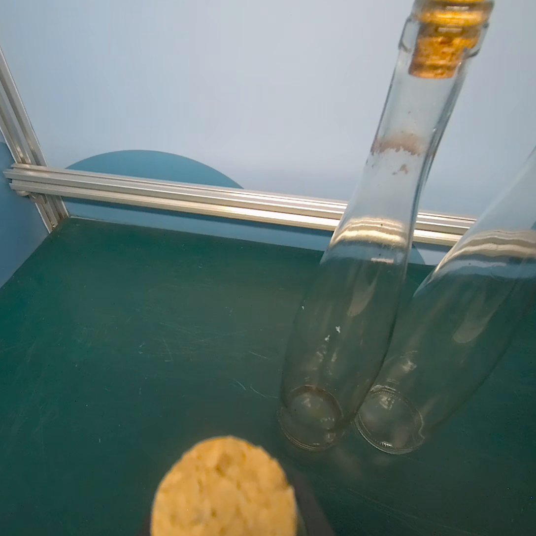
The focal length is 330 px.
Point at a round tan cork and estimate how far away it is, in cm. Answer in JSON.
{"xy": [224, 498], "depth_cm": 7.2}
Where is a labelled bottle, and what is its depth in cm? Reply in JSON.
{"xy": [461, 317], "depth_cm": 20.5}
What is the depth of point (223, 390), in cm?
37.3
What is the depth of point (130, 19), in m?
0.395
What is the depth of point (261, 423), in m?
0.347
